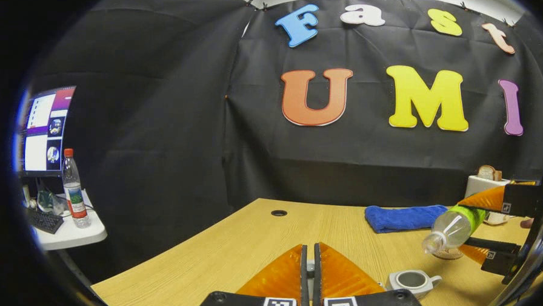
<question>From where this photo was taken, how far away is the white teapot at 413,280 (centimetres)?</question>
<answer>Roughly 14.4 centimetres.</answer>
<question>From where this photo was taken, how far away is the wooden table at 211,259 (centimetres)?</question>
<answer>Roughly 31.8 centimetres.</answer>
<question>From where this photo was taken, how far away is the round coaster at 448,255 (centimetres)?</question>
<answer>Roughly 21.8 centimetres.</answer>
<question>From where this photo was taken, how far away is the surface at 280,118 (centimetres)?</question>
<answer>Roughly 83.9 centimetres.</answer>
